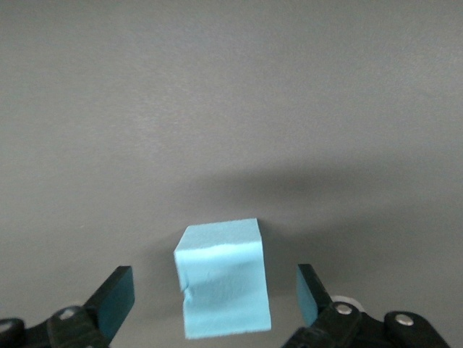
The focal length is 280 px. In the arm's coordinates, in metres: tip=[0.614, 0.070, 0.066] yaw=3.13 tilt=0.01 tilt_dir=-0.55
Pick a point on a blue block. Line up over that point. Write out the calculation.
Blue block: at (223, 286)
Spot straight below the gripper: (217, 277)
Gap right in the image ≈ 0.004 m
Gap up in the image ≈ -0.006 m
Image right, in the arm's axes = (cos(yaw), sin(yaw)) = (cos(3.13), sin(3.13)) = (-1.000, 0.012)
Image up, in the arm's axes = (-sin(yaw), cos(yaw)) = (-0.012, -1.000)
Move = gap right × image right + gap up × image up = 0.004 × (-1.000, 0.012) + (-0.006) × (-0.012, -1.000) = (-0.004, 0.006) m
Target = tip + move = (0.614, 0.070) + (-0.004, 0.006) = (0.610, 0.076) m
Distance to move = √((-0.004)² + 0.006²) = 0.007 m
Lined up already (within 0.02 m)? 0.007 < 0.02, so yes
